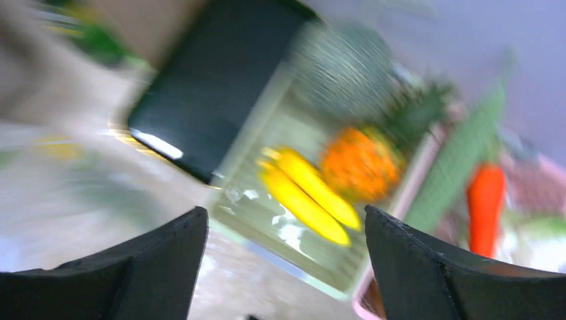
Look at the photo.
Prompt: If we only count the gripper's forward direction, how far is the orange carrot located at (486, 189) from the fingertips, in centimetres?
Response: 13.4 cm

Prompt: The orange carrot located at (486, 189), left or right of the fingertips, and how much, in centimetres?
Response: right 24.3 cm

